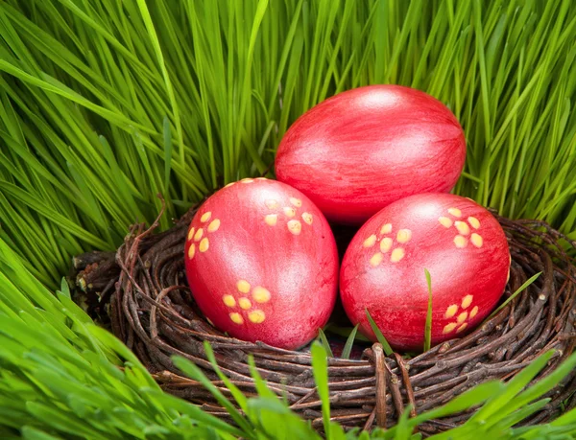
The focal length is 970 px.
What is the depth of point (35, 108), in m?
0.298
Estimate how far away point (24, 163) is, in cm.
30.0
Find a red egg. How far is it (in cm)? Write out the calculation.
Location: (372, 150)
Edge pixels: (276, 168), (462, 133)
Size in the image = √((462 − 276)² + (168 − 133)²) = 189 px
Actual size ≈ 5.7 cm
Depth = focal length × actual size ÷ size in the image = 970 × 5.7 ÷ 189 = 29.3 cm
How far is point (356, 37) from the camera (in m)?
0.321
